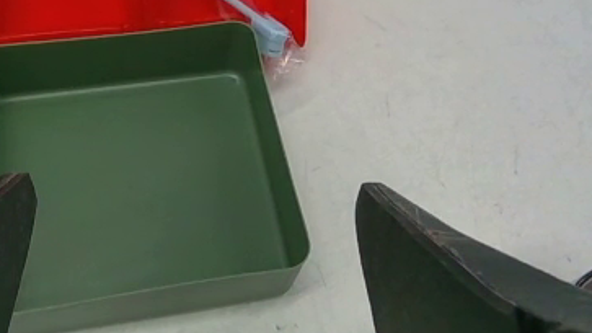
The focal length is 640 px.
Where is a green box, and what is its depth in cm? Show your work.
Pixel: (145, 137)
Opposite edges: (109, 36), (150, 315)
Size in the image = sqrt((150 - 109)^2 + (315 - 36)^2) = 282 px
True size ≈ 18.9 cm
Depth = focal length * true size / size in the image = 640 * 18.9 / 282 = 42.9 cm
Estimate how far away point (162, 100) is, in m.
0.483
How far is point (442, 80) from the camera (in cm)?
50.6
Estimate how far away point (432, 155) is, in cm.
46.9
